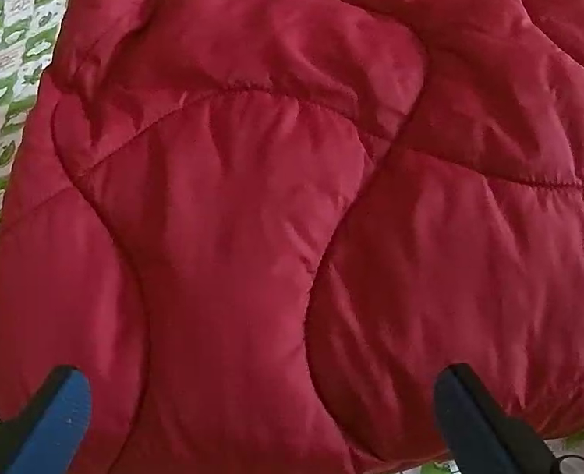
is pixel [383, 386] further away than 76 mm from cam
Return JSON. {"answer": true}
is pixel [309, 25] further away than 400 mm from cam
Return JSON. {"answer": false}
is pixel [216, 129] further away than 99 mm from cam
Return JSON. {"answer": true}
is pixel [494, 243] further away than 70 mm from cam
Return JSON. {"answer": true}
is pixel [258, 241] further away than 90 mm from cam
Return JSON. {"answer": true}
